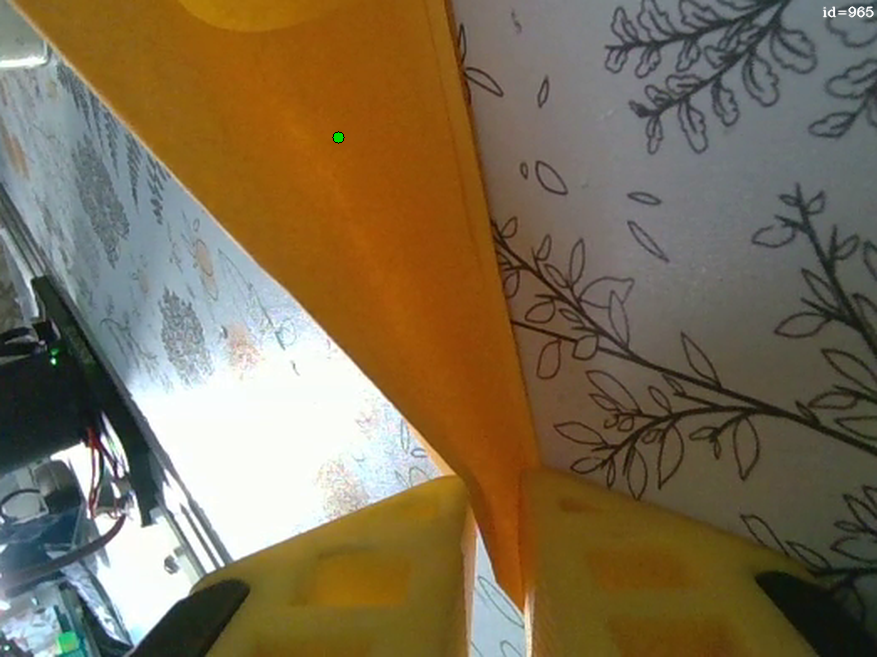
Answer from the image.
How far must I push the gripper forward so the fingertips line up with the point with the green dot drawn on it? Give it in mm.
17

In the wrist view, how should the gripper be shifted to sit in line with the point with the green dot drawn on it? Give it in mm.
left 22 / up 49

